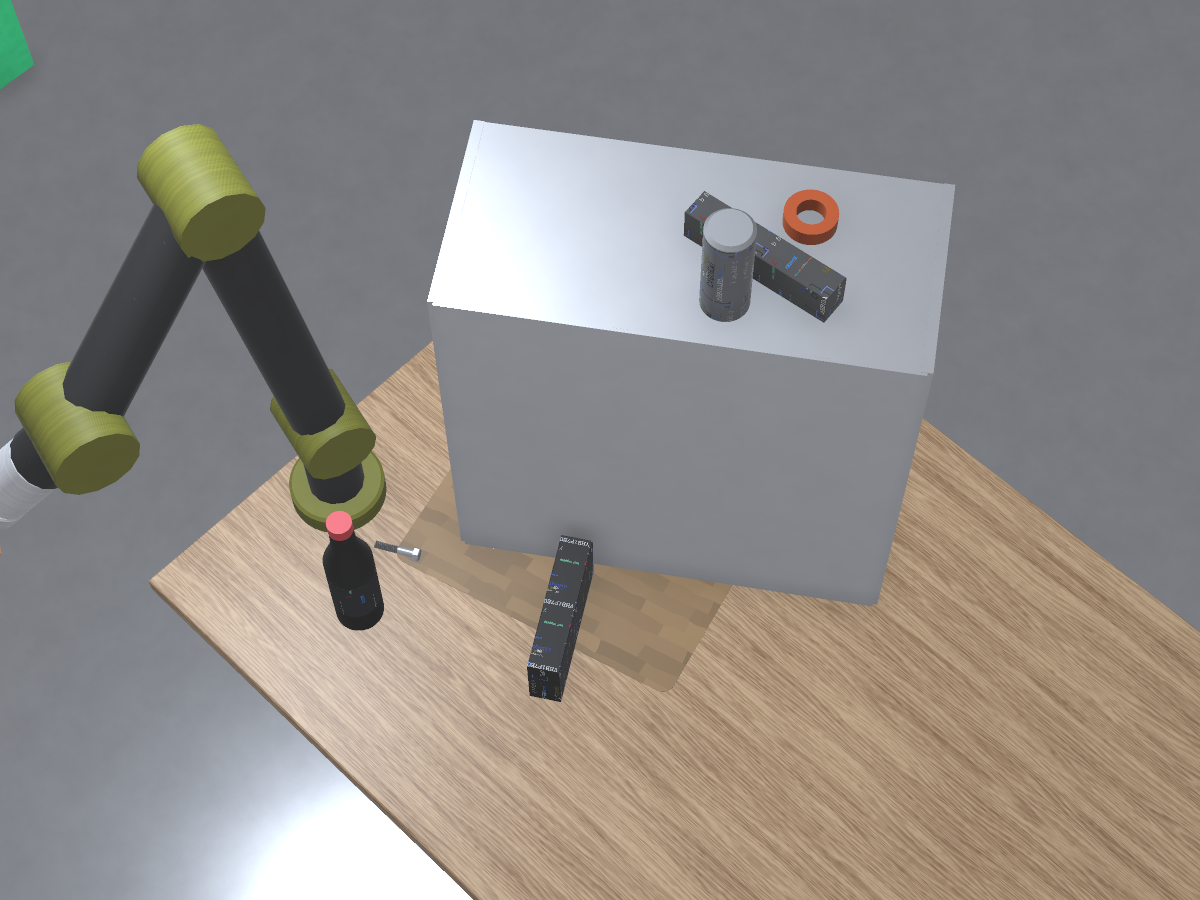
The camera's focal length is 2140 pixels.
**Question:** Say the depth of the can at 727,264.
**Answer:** Roughly 2.11 meters from the viewpoint.

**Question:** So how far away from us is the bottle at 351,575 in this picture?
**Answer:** Estimated at 2.52 meters.

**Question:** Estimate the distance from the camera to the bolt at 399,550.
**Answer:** Approximately 2.68 meters.

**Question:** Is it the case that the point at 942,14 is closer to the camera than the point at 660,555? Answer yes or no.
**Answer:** No.

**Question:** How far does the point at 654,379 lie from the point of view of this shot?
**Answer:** I'd estimate 2.27 meters.

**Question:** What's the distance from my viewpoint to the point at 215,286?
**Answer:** That's 2.23 meters.

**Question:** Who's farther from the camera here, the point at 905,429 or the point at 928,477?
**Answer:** Probably the point at 928,477.

